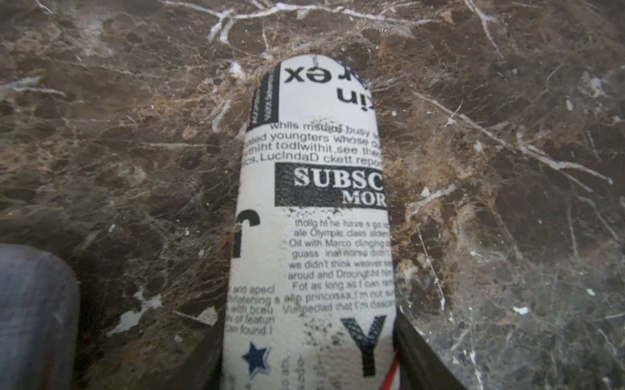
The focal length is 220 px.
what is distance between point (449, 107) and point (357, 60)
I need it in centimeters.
roughly 7.9 centimeters
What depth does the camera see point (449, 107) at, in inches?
Looks like 6.7 inches.
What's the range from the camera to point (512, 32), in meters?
Roughly 0.209 meters.
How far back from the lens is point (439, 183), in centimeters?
Close to 15.0 centimeters.
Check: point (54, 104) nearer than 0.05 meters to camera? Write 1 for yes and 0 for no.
0
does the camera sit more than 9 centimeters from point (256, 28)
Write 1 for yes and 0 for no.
1
